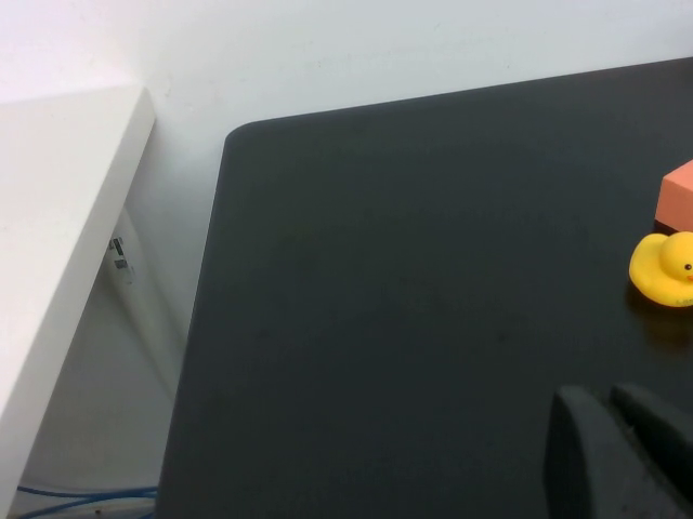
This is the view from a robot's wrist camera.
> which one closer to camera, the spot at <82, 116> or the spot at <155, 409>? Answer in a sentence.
Between the spot at <82, 116> and the spot at <155, 409>, the lens is nearest to the spot at <82, 116>.
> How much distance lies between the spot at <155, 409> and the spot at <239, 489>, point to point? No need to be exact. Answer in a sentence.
Measured in 3D, the distance from the spot at <155, 409> to the spot at <239, 489> is 72 centimetres.
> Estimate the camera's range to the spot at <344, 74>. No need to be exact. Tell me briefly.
The spot at <344, 74> is at a depth of 70 centimetres.
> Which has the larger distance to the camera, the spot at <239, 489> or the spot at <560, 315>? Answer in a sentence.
Of the spot at <239, 489> and the spot at <560, 315>, the more remote from the camera is the spot at <560, 315>.
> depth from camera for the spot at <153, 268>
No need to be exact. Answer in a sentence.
In this image, the depth of the spot at <153, 268> is roughly 86 centimetres.
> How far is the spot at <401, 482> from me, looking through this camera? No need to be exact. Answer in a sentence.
The distance between the lens and the spot at <401, 482> is 35 centimetres.
